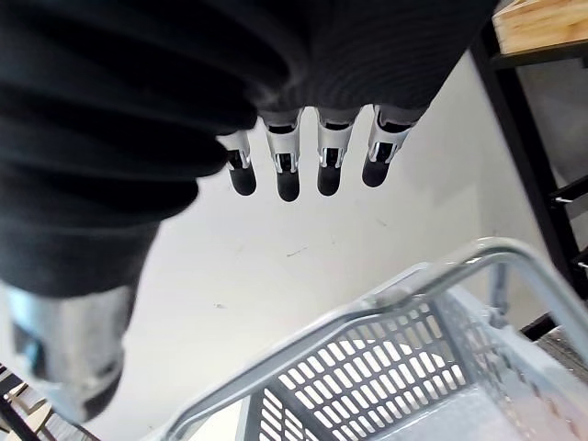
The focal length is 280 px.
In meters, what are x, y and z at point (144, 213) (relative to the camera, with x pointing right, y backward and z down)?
(-0.034, -0.067, -0.004)

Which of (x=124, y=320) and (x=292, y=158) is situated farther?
(x=292, y=158)

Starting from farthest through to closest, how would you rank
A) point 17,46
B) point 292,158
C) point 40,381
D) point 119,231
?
point 292,158, point 40,381, point 119,231, point 17,46

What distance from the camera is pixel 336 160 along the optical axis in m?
0.169

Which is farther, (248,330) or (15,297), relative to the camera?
(248,330)

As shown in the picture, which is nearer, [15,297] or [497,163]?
[15,297]

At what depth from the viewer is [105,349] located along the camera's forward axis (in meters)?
0.106

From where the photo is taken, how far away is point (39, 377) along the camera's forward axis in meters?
0.099

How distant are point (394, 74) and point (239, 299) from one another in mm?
663

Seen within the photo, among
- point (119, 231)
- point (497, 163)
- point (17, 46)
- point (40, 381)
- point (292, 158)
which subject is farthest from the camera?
point (497, 163)

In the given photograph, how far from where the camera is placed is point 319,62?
0.210ft

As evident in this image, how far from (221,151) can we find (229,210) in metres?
0.563

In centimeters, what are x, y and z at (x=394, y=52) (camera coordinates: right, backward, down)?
(2.5, -6.3, -4.1)

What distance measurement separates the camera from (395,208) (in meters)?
0.625

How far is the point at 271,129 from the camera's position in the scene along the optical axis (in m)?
0.150

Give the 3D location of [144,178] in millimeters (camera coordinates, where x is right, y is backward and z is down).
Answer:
(-32, -63, -12)

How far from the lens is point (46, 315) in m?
0.080

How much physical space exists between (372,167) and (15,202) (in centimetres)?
15.5

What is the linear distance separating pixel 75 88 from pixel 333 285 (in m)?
0.667

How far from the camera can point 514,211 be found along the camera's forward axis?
25.34 inches

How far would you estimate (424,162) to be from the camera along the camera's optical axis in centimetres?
60.0

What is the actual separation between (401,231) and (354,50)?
0.632 meters

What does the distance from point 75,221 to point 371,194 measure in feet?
1.996
